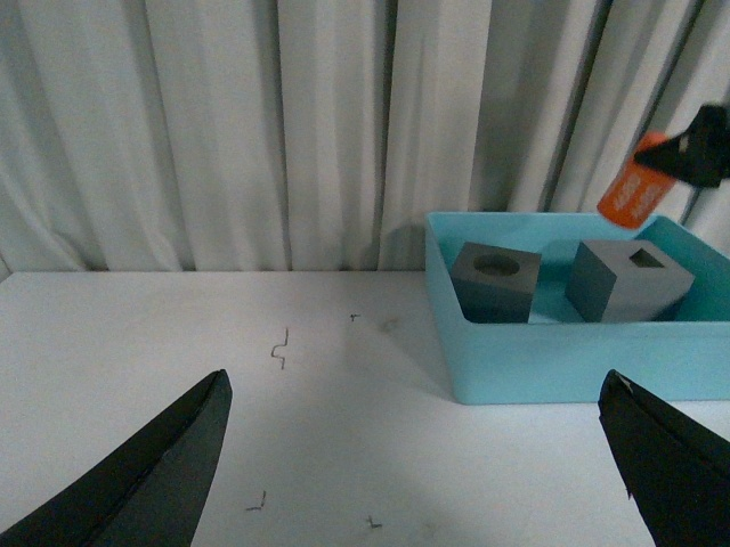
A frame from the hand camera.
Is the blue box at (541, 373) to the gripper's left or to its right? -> From what I can see, right.
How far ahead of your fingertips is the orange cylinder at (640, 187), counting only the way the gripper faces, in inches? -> Still 10.3 in.
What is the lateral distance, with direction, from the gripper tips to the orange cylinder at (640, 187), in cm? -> Looks like 20.5 cm to the right.
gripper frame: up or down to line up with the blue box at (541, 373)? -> It's down in the gripper's frame.
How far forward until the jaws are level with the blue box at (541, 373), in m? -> Something like 0.233 m.
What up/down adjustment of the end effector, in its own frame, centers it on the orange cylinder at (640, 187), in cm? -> It's 4.3 cm down in the gripper's frame.
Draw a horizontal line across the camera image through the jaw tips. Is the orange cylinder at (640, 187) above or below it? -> In the camera image, the orange cylinder at (640, 187) is above the jaw tips.
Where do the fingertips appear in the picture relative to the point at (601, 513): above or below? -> In the picture, the fingertips are above the point at (601, 513).
